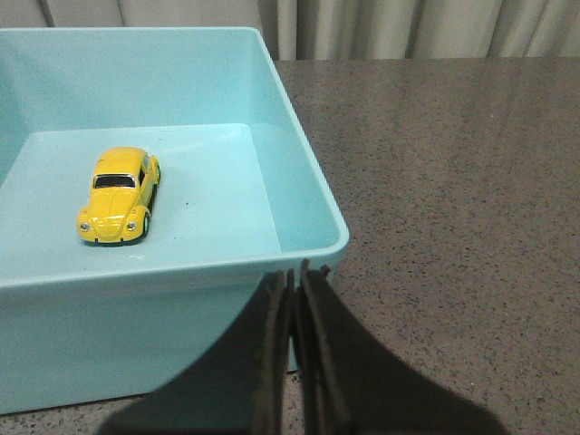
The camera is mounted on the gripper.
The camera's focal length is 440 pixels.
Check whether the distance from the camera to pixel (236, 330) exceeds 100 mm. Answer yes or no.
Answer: No.
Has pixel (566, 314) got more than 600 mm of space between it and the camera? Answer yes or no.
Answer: No.
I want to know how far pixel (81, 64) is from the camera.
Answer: 421 mm, roughly.
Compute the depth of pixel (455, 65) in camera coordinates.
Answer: Approximately 672 mm.
